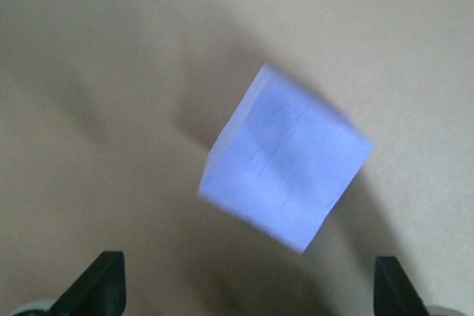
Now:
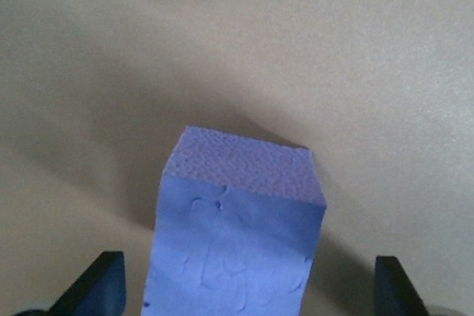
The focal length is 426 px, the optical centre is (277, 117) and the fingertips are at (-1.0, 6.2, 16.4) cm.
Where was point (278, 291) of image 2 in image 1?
[313, 201]
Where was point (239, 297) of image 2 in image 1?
[281, 198]
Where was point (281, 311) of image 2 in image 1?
[308, 219]
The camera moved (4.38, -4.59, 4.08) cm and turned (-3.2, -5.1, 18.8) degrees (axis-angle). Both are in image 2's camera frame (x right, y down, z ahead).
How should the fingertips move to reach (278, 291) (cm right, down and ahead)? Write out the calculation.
Match in image 1: (313, 201)
Lens distortion: small
With the camera's turn undone = (313, 201) rotated by (3.2, 5.1, -18.8) degrees = (372, 156)
Disparity in y = 156 − 291 = -135 px
Pixels from centre = 156 − 117 = 39 px
Depth = (focal length × move down − pixels from centre × move ahead) ÷ disparity = (426 × (-4.59) − 39 × 4.08) ÷ (-135) = (-1955.34 − 159.12) ÷ (-135) = -2114.46 ÷ (-135) = 15.7 cm
Right of the camera = (x − centre x) × depth ÷ focal length = (278 − 277) × 15.7 ÷ 426 = 0.0 cm
Down from the camera = (y − centre y) × depth ÷ focal length = (291 − 117) × 15.7 ÷ 426 = 6.4 cm
Offset = (right, down, depth) − fingertips = (0.0, 6.4, 15.7) − (-1.0, 6.2, 16.4) = (1.0, 0.2, -0.7) cm
Would closing now pinch that exact spot? yes
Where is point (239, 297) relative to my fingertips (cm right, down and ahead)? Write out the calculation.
Match in image 1: (281, 198)
Lens distortion: small
With the camera's turn undone = (281, 198) rotated by (3.2, 5.1, -18.8) degrees = (340, 163)
Disparity in y = 163 − 297 = -134 px
Pixels from centre = 163 − 117 = 46 px
Depth = (focal length × move down − pixels from centre × move ahead) ÷ disparity = (426 × (-4.59) − 46 × 4.08) ÷ (-134) = (-1955.34 − 187.68) ÷ (-134) = -2143.02 ÷ (-134) = 16.0 cm
Right of the camera = (x − centre x) × depth ÷ focal length = (239 − 277) × 16.0 ÷ 426 = -1.4 cm
Down from the camera = (y − centre y) × depth ÷ focal length = (297 − 117) × 16.0 ÷ 426 = 6.8 cm
Offset = (right, down, depth) − fingertips = (-1.4, 6.8, 16.0) − (-1.0, 6.2, 16.4) = (-0.4, 0.6, -0.4) cm
Would closing now pinch that exact spot? yes
